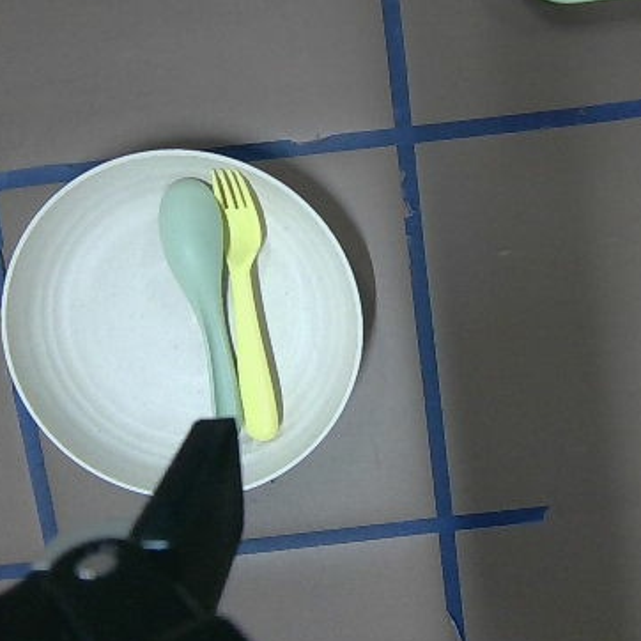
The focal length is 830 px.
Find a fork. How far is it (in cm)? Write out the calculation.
Position in the image: (232, 192)
Edges: (233, 170), (268, 440)
Size in the image = √((268 − 233)² + (440 − 170)²) = 272 px
Actual size ≈ 15.5 cm
Distance from the camera = focal length × actual size / size in the image = 830 × 15.5 / 272 = 47.3 cm
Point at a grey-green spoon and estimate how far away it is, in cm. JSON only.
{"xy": [190, 209], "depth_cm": 45.1}
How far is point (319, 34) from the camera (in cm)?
45.6
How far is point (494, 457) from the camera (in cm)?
49.9
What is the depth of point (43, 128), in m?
0.463
